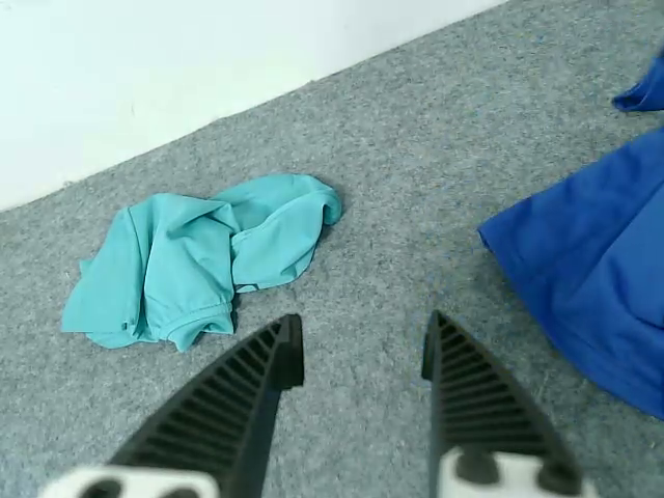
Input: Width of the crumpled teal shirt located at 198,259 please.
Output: 11.3 centimetres.
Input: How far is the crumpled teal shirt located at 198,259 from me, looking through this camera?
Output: 36.5 centimetres.
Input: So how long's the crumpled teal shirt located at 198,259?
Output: 21.6 centimetres.
